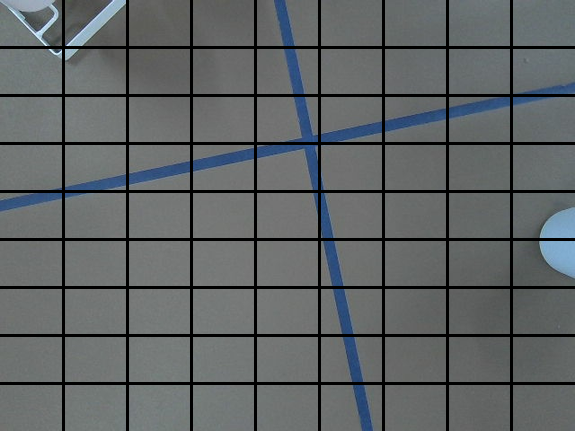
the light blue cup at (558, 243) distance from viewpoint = 34.5 cm
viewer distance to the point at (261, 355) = 37.9 cm
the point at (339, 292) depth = 37.7 cm
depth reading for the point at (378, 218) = 37.6 cm
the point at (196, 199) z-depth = 38.0 cm
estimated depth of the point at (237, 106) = 37.9 cm
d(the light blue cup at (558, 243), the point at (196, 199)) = 31.1 cm
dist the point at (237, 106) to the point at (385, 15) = 15.8 cm
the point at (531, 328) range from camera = 37.3 cm
